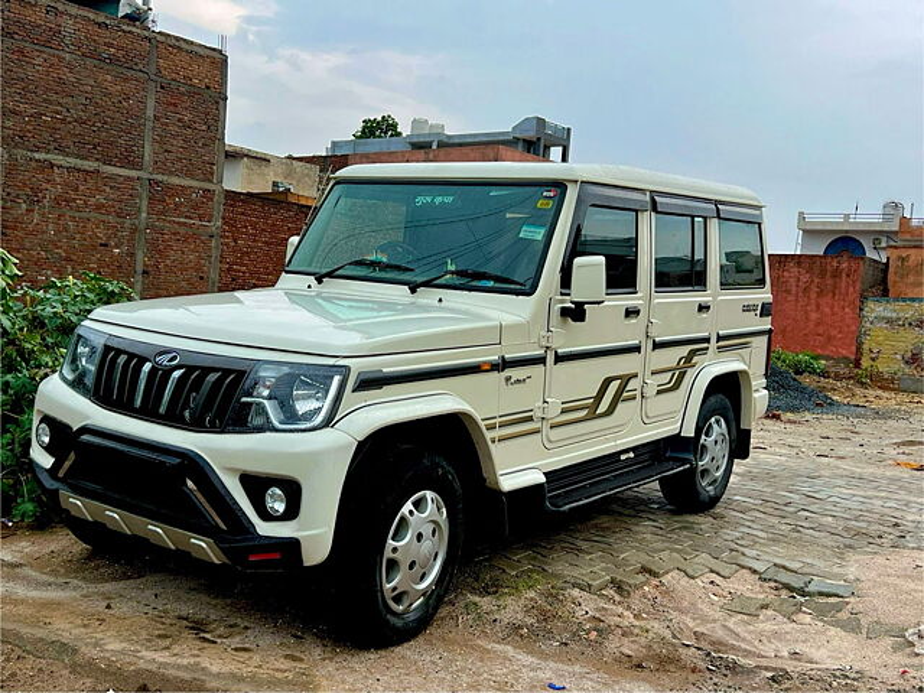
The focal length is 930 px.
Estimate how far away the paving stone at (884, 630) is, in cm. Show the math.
Edge pixels: (866, 630), (908, 629)
Physical span ≈ 23.6 cm
Span in the image = √((908 − 866)² + (630 − 629)²) = 42 px
Depth = focal length × physical span ÷ span in the image = 930 × 23.6 ÷ 42 = 522.6 cm
